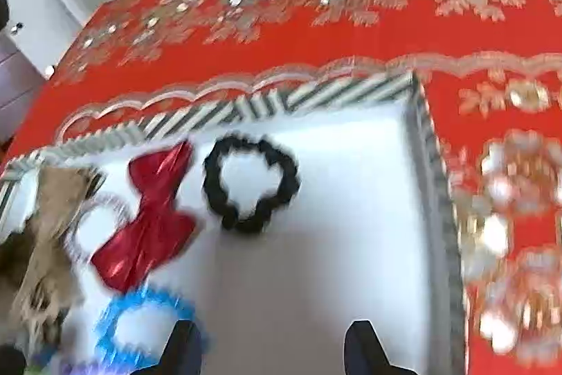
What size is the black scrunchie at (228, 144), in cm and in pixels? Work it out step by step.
Physical size ≈ 5.8 cm
Edges: (221, 223), (271, 143)
Size in the image = √((271 − 221)² + (223 − 143)²) = 94 px
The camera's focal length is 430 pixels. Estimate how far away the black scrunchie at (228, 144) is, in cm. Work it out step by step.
Distance = focal length × physical size ÷ size in the image = 430 × 5.8 ÷ 94 = 26.5 cm
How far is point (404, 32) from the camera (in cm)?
29.1
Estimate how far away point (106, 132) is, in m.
0.28
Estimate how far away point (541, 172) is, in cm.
20.3
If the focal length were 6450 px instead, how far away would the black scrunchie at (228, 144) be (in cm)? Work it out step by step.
Distance = focal length × physical size ÷ size in the image = 6450 × 5.8 ÷ 94 = 398.0 cm
